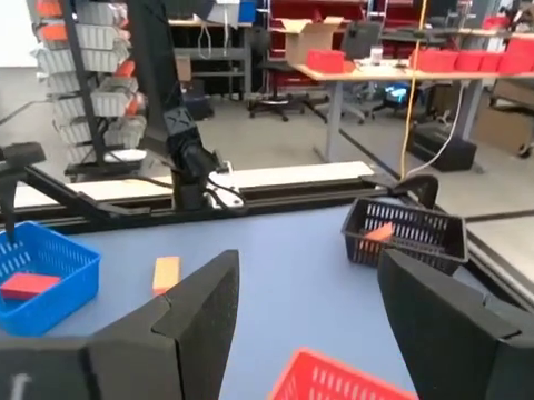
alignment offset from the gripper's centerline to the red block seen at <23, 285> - Left: 12.0in, down: 7.2in.
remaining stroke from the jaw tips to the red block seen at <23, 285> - 10.3in.
